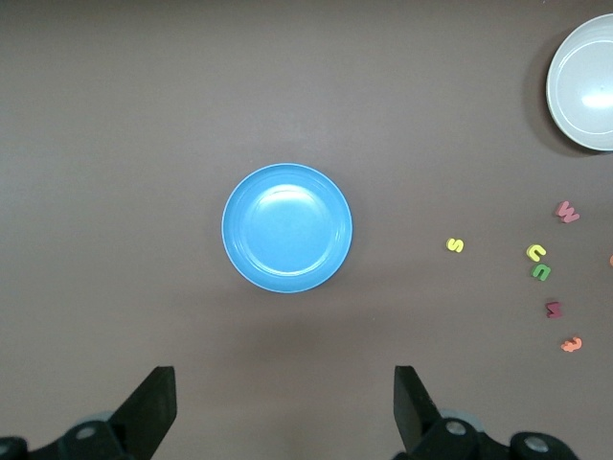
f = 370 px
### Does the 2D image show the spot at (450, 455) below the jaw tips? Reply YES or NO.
YES

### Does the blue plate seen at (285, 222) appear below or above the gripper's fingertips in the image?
above

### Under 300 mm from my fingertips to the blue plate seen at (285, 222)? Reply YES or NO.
NO

